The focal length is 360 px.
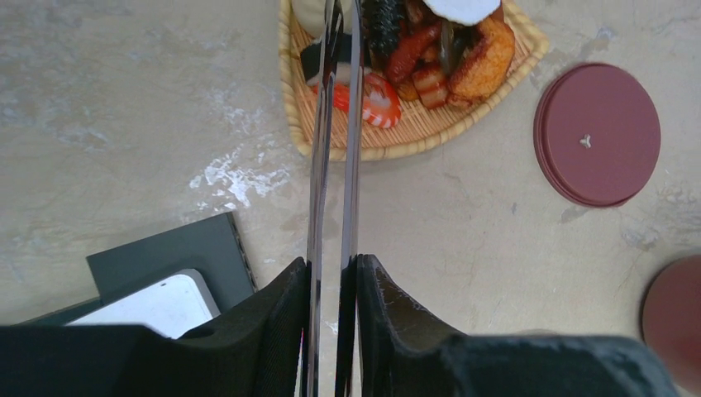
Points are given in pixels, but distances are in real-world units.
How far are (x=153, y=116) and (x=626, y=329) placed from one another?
1.602 ft

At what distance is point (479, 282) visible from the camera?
33.2cm

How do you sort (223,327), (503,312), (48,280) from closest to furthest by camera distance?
(223,327)
(48,280)
(503,312)

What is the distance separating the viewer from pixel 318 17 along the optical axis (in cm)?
25.5

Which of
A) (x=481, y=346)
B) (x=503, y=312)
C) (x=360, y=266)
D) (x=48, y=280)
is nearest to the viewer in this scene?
(x=481, y=346)

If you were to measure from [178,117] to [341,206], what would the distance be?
15.0 centimetres

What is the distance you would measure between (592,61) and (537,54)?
0.105 metres

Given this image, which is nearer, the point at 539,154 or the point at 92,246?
the point at 92,246

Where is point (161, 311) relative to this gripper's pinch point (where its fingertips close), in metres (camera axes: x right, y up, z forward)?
(-0.121, -0.049, 0.087)

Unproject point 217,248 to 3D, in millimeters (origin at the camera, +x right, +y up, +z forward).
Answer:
(-102, -36, 264)

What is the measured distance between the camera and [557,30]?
349 mm

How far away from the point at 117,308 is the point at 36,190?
0.118 m

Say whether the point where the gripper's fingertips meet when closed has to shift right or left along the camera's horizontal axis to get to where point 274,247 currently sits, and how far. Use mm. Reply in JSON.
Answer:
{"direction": "left", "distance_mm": 59}

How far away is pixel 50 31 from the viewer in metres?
0.265

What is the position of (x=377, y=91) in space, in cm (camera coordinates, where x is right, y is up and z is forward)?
(1.8, 8.9, 29.3)

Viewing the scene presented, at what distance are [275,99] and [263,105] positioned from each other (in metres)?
0.011

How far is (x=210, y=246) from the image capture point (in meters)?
0.263

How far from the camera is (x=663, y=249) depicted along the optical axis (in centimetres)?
37.3

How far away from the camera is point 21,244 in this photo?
0.855 ft

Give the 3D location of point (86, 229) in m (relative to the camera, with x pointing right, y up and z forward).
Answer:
(-0.205, -0.022, 0.269)

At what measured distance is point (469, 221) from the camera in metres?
0.330

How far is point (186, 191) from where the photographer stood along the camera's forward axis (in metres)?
0.283

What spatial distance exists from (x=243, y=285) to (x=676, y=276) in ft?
1.323

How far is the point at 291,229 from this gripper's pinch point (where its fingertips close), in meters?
0.157

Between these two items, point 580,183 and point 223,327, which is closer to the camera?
point 223,327

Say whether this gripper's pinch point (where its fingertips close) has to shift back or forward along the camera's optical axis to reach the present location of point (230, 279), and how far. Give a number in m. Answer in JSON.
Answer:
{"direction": "forward", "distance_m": 0.117}

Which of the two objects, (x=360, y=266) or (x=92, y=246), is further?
(x=92, y=246)
